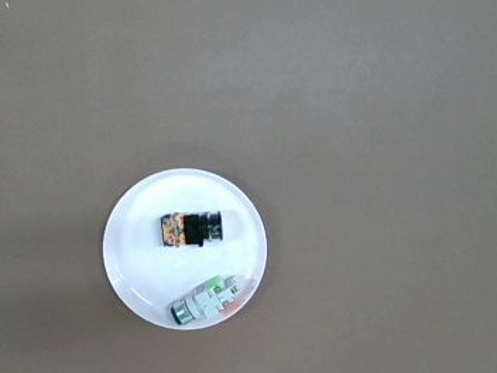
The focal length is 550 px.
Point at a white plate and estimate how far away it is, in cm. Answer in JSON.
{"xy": [151, 274], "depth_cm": 63.5}
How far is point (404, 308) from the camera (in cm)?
64.2
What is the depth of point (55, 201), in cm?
62.8
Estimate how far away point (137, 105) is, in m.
0.615
